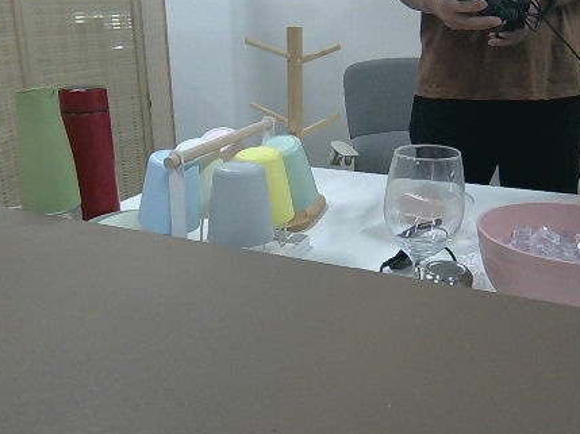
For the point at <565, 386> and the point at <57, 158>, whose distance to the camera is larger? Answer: point at <57, 158>
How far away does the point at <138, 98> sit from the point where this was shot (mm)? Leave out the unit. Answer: 1946
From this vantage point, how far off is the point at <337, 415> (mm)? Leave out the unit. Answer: 366
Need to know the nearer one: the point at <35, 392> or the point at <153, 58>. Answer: point at <35, 392>
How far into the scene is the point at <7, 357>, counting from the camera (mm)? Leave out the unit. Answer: 429
